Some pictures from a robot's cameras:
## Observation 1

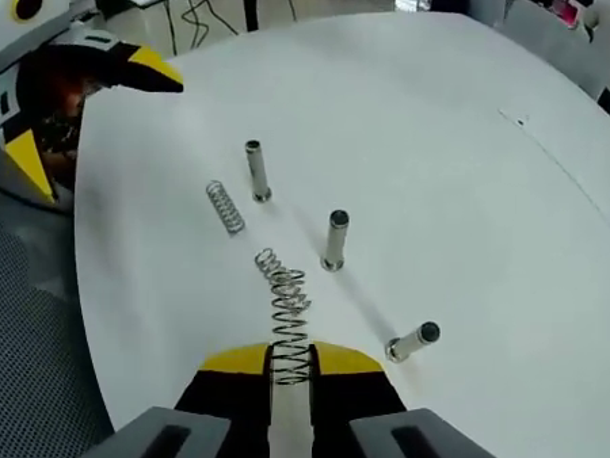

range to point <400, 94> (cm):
35.3
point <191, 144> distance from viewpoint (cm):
29.5
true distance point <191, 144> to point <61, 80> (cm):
16.6
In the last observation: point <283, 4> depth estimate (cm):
286.9
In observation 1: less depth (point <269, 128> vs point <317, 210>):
point <317, 210>
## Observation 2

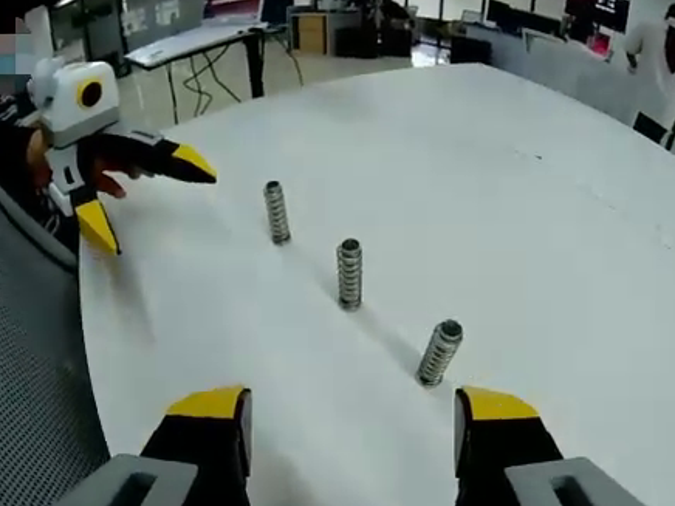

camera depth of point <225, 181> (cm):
37.4
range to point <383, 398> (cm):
18.4
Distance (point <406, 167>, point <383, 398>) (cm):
28.5
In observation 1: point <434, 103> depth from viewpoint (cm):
34.4
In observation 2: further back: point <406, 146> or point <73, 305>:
point <406, 146>
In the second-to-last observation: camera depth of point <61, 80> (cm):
14.7
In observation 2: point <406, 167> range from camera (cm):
38.7
